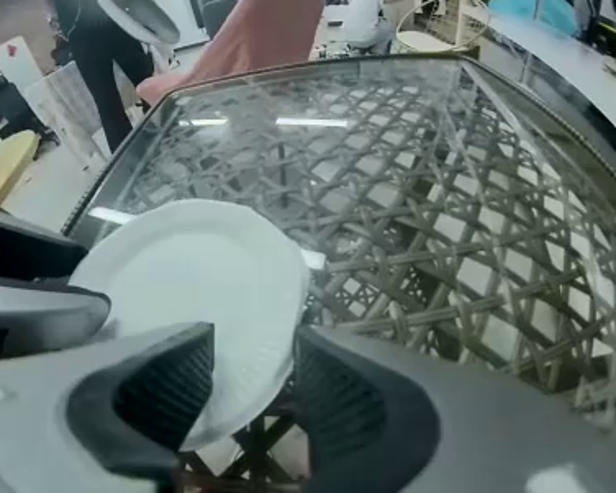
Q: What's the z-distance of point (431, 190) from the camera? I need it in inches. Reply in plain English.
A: The camera sees point (431, 190) at a depth of 8.2 inches.
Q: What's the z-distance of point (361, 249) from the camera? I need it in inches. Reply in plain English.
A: The camera sees point (361, 249) at a depth of 7.1 inches.
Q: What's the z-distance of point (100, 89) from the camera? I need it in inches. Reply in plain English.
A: The camera sees point (100, 89) at a depth of 33.2 inches.
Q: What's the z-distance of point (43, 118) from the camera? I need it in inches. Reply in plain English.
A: The camera sees point (43, 118) at a depth of 37.3 inches.
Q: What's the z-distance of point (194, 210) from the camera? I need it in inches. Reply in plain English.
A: The camera sees point (194, 210) at a depth of 5.2 inches.
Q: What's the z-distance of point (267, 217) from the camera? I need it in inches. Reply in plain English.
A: The camera sees point (267, 217) at a depth of 7.9 inches.
